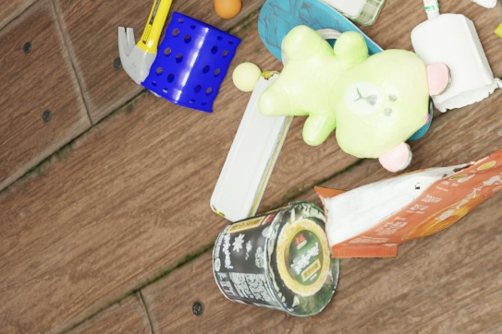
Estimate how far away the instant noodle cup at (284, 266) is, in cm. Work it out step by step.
Endpoints: (212, 262), (339, 262)
Actual size ~ 15.7 cm
Size in the image = 339 - 212 = 127 px
Focal length ~ 850 px
Distance from the camera = focal length * actual size / size in the image = 850 * 15.7 / 127 = 105.1 cm
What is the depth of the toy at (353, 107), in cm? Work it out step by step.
Endpoints: (283, 38), (442, 93)
Actual size ~ 19.5 cm
Size in the image = sqrt((442 - 283)**2 + (93 - 38)**2) = 168 px
Distance from the camera = focal length * actual size / size in the image = 850 * 19.5 / 168 = 98.7 cm
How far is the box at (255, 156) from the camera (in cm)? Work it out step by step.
Endpoints: (278, 74), (222, 217)
Actual size ~ 20.8 cm
Size in the image = sqrt((278 - 222)**2 + (217 - 74)**2) = 154 px
Distance from the camera = focal length * actual size / size in the image = 850 * 20.8 / 154 = 114.8 cm
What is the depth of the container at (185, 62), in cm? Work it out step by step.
Endpoints: (207, 23), (172, 103)
Actual size ~ 12.2 cm
Size in the image = sqrt((207 - 172)**2 + (103 - 23)**2) = 87 px
Distance from the camera = focal length * actual size / size in the image = 850 * 12.2 / 87 = 119.2 cm
